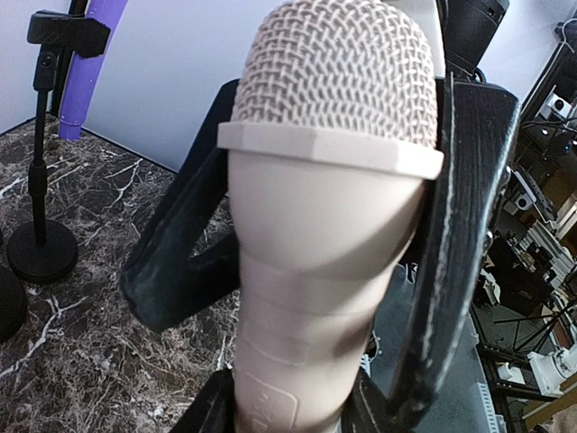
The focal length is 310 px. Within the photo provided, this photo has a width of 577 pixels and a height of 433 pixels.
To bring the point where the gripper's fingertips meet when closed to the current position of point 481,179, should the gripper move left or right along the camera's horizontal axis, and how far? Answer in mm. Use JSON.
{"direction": "right", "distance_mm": 36}

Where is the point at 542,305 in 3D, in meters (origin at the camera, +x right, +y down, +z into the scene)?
(3.172, 1.062, 2.712)

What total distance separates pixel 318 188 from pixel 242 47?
60.3 cm

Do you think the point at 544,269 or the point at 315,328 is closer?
the point at 315,328

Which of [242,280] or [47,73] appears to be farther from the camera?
[47,73]

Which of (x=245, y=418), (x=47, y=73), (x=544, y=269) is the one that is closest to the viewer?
(x=245, y=418)

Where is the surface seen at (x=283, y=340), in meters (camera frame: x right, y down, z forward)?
(0.001, 0.027, 0.064)

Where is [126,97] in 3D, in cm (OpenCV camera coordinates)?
(-36.0, -27.9, 62.4)

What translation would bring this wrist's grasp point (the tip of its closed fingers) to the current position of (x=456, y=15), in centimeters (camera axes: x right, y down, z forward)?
(8.6, -15.6, 2.3)

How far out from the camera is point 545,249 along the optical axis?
3200 millimetres

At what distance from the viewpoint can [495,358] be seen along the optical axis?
61.2 cm

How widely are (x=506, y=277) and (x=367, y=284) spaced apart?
3.597 m

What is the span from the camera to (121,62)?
0.580m

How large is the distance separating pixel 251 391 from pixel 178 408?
0.020 meters

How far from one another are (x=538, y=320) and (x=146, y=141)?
172.39 inches

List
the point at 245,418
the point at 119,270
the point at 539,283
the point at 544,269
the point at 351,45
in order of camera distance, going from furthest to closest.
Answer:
the point at 544,269
the point at 539,283
the point at 119,270
the point at 245,418
the point at 351,45

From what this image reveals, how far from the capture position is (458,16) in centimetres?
11.5

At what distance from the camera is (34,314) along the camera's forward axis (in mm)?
280

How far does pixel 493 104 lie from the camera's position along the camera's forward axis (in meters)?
0.062

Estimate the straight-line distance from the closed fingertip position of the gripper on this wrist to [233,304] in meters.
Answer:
0.375

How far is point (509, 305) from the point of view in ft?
8.936

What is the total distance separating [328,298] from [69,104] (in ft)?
1.000

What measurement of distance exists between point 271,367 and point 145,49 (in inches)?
27.57

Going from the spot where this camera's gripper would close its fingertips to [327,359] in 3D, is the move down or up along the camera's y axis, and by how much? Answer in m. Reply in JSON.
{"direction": "up", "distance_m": 0.022}

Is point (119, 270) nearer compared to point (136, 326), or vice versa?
point (136, 326)

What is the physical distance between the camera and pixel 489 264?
9.840 ft

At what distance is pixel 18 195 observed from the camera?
1.253 ft
